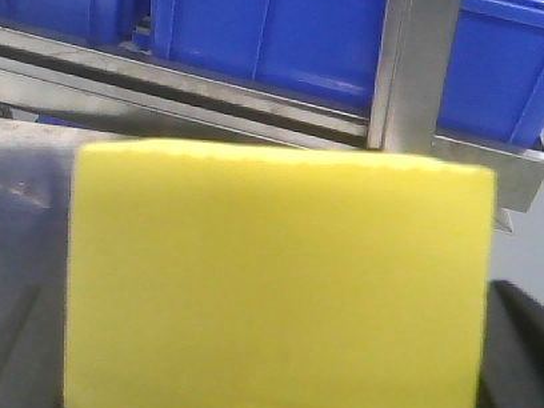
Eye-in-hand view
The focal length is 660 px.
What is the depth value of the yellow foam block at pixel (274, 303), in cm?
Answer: Depth: 8 centimetres.
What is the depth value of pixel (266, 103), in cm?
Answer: Depth: 71 centimetres.
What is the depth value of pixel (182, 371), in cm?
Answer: Depth: 9 centimetres.
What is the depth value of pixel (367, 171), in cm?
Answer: Depth: 8 centimetres.
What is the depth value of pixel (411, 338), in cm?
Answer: Depth: 9 centimetres.
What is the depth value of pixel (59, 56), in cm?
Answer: Depth: 70 centimetres.
